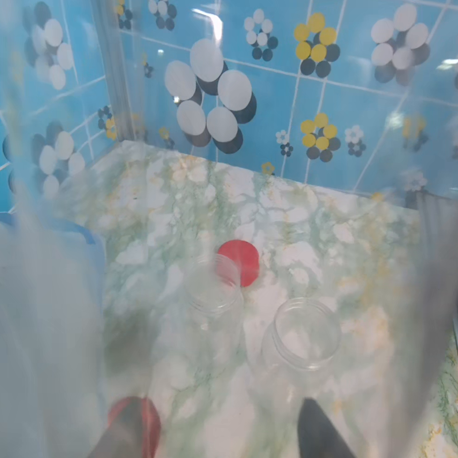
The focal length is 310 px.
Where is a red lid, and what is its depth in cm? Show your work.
Pixel: (238, 250)
Endpoints: (230, 240), (256, 278)
Span in pixels = √((256 − 230)² + (278 − 240)²) = 46 px
Real span ≈ 7.9 cm
Distance = focal length × real span / span in pixels = 310 × 7.9 / 46 = 53.2 cm
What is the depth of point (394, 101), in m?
0.566
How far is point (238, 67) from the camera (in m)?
0.646
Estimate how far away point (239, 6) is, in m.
0.568
